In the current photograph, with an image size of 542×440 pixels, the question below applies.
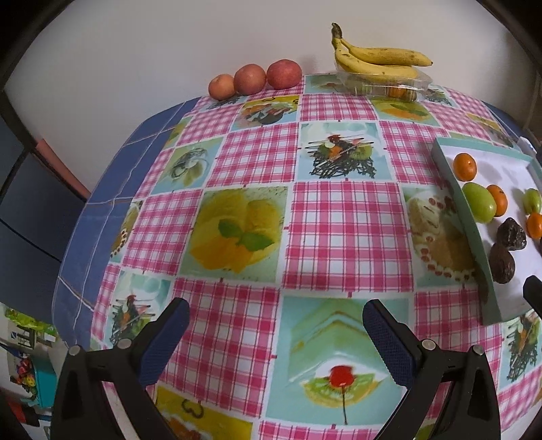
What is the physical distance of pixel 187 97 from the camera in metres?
0.495

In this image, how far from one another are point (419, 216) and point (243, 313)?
0.206m

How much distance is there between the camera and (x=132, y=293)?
22.4 centimetres

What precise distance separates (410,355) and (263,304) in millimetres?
142

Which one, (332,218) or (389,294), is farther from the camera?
(332,218)

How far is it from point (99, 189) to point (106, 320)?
0.402m

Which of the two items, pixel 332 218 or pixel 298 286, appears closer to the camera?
pixel 298 286

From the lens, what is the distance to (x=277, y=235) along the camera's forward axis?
8.42 inches

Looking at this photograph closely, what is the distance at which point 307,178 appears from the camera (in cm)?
23.9

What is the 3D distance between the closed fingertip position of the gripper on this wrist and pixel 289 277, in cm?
6.1

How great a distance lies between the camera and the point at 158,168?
13.53 inches

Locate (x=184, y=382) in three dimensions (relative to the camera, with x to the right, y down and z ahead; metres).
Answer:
(-0.091, 0.146, 0.158)

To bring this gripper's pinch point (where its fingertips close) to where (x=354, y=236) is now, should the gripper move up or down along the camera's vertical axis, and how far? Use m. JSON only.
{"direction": "up", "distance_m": 0.036}

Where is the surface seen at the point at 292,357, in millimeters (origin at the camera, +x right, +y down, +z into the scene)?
(15, 101, 155)

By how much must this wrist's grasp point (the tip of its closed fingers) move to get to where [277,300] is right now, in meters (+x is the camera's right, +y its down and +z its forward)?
(0.003, 0.022, 0.052)

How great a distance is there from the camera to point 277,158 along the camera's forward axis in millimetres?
268

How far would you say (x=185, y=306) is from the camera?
0.096 meters

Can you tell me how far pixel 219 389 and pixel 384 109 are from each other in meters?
0.444

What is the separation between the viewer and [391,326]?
74 mm

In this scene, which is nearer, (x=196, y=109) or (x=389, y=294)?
(x=389, y=294)

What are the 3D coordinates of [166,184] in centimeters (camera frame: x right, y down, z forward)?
(-17.9, -8.8, 30.6)

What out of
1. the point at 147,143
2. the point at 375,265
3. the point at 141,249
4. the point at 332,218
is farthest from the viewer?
the point at 147,143

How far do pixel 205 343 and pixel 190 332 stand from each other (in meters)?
0.021

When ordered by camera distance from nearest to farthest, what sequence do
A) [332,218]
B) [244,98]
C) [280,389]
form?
[280,389]
[332,218]
[244,98]

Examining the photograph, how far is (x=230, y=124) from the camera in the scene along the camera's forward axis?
33.7 centimetres

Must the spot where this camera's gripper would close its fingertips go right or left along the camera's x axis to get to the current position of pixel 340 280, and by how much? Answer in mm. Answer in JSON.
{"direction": "right", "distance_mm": 60}

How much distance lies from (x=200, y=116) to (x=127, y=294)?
394 millimetres
